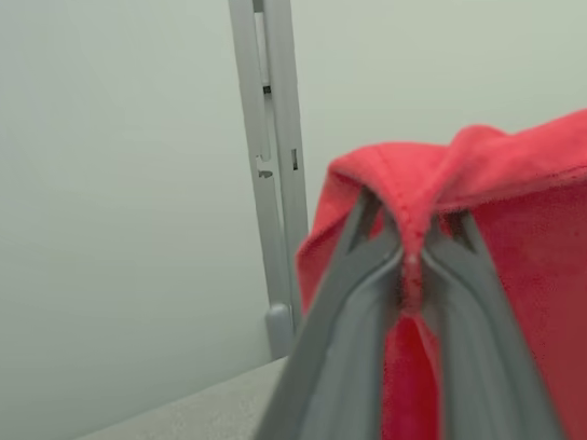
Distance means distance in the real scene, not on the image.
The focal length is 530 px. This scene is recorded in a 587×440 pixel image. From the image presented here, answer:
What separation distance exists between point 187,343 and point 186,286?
97mm

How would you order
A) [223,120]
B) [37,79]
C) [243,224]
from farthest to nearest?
[243,224] > [223,120] > [37,79]

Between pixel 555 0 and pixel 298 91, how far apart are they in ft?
1.635

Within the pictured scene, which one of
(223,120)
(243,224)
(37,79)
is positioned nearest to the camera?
(37,79)

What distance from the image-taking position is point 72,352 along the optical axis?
0.812m

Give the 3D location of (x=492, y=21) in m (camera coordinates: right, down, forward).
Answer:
(0.330, -0.333, 0.809)

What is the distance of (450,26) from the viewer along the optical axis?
0.792 metres

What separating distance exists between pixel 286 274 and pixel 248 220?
0.369 ft

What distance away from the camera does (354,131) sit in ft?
2.674

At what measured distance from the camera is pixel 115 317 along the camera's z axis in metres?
0.814

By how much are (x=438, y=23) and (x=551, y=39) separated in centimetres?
24.9

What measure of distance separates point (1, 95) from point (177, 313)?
377mm

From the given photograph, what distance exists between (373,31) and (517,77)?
303mm

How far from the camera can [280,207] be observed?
0.834 meters

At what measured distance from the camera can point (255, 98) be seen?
2.454 ft

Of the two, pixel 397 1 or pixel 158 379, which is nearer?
pixel 397 1

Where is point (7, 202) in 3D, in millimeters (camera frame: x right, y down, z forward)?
(-342, -25, 704)

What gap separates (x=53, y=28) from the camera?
640 millimetres

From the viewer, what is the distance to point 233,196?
31.40 inches

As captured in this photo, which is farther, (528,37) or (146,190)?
(528,37)

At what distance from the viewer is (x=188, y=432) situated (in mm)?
549

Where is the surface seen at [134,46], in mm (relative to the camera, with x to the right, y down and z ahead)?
(-196, -216, 673)
